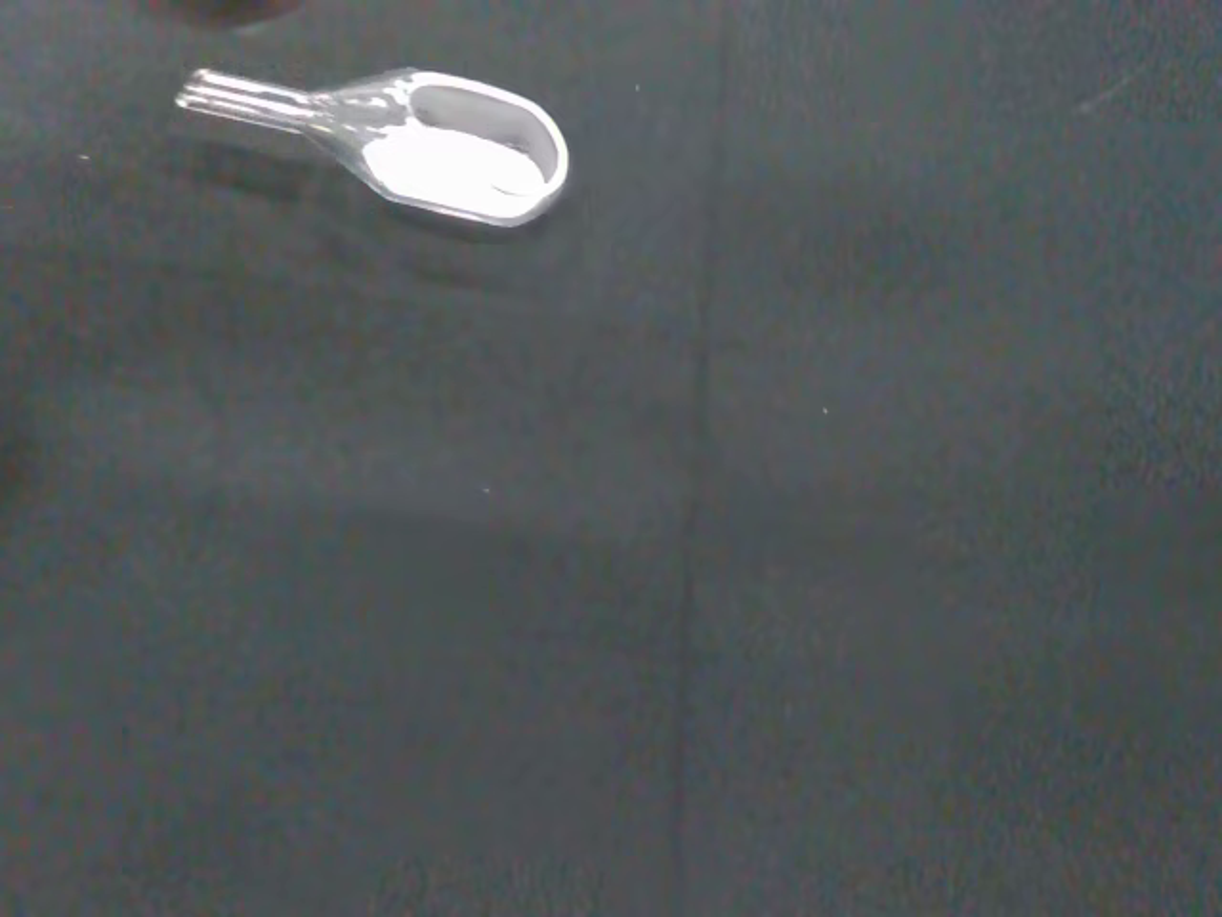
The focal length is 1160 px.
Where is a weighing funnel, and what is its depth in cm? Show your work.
Location: (449, 151)
Endpoints: (189, 72), (566, 180)
Size in pixels = sqrt((566 - 189)^2 + (180 - 72)^2) = 392 px
Real size: about 11.1 cm
Depth = focal length * real size / size in pixels = 1160 * 11.1 / 392 = 32.8 cm
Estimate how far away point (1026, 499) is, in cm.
31.3
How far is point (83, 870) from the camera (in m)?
0.25
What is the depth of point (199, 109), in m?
0.33
